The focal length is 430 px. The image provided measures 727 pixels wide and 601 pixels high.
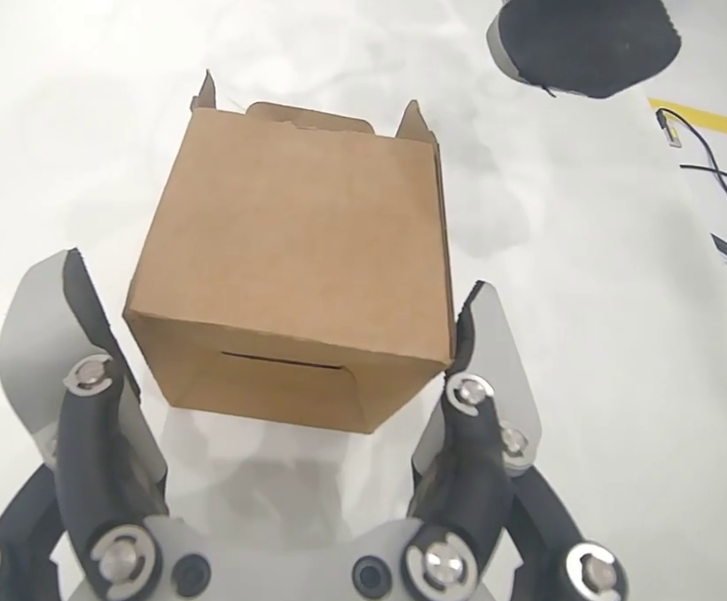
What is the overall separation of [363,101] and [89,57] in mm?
190

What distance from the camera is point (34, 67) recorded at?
23.2cm

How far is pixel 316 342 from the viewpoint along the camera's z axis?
0.10 meters

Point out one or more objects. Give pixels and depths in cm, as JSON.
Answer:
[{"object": "carton", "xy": [301, 247], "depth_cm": 11.2}]

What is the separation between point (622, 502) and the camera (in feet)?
0.61

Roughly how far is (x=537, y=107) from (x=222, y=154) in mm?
277

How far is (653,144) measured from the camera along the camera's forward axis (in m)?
0.33

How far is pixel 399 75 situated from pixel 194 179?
9.50 inches

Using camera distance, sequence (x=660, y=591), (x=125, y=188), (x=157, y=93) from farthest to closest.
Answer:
(x=157, y=93) > (x=125, y=188) > (x=660, y=591)

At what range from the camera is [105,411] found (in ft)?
0.24

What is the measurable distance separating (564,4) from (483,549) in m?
0.16

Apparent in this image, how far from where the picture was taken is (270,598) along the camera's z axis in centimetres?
5.5

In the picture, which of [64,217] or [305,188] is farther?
[64,217]

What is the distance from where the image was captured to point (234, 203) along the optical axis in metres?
0.12

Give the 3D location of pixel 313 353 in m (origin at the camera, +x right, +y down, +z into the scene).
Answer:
(-0.012, 0.013, 0.104)

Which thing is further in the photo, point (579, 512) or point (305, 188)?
point (579, 512)

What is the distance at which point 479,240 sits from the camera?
0.795 feet

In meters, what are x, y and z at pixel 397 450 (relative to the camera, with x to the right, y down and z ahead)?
(0.013, 0.059, 0.174)
